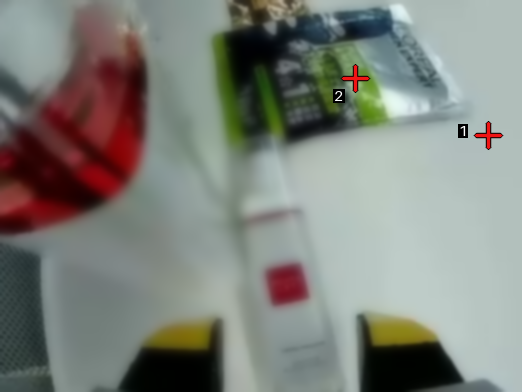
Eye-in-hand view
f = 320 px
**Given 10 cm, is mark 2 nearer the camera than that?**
No.

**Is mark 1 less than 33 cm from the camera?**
Yes.

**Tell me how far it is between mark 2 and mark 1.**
9.6 cm.

